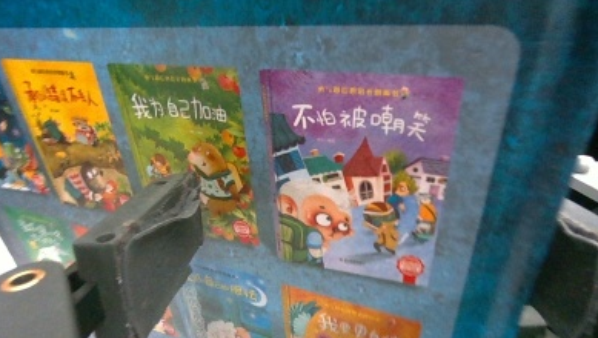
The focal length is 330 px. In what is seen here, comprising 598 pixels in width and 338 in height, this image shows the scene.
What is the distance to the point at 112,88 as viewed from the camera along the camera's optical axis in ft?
0.299

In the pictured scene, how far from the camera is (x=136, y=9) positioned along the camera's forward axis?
0.078m

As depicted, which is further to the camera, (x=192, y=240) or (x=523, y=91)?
(x=192, y=240)

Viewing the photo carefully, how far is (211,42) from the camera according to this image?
0.251 ft

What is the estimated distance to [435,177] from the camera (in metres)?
0.073

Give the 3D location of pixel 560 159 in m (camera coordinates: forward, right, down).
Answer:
(0.063, 0.051, -0.002)

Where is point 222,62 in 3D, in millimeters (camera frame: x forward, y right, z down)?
(78, -18, -25)

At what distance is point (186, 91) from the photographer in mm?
84

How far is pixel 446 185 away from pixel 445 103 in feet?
0.060

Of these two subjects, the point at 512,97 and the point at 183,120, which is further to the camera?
the point at 183,120

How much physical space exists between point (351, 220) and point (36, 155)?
4.66 inches

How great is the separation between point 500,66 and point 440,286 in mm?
54

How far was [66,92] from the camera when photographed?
0.321 feet

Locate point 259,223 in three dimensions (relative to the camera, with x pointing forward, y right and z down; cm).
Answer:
(9.4, -1.1, 1.5)

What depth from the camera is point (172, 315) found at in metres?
0.140

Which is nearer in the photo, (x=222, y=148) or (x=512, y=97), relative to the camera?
(x=512, y=97)

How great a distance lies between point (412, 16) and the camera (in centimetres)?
6.1

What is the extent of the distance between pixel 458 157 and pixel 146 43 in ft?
0.252

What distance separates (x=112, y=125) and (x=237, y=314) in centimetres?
7.7

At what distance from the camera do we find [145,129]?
0.093 meters
